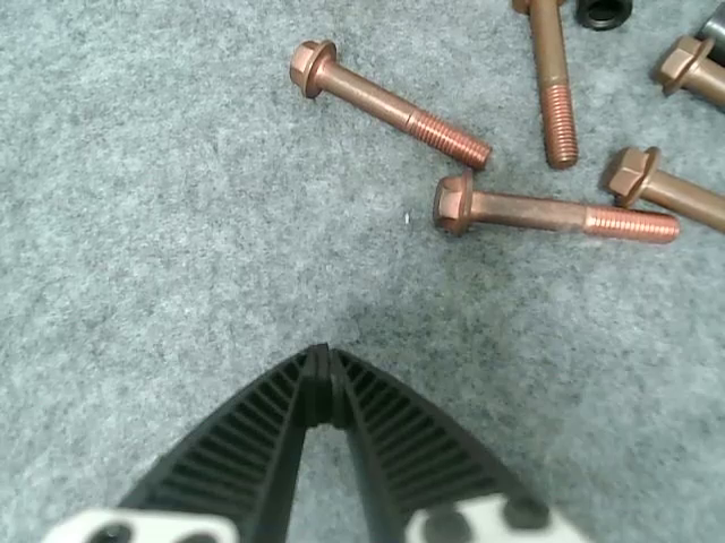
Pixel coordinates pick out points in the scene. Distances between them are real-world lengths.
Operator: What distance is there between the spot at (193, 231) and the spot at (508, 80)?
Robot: around 4.9 in
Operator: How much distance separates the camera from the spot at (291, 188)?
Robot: around 7.0 in
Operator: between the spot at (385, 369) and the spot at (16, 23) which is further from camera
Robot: the spot at (16, 23)
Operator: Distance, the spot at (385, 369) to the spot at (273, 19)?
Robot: around 5.6 in
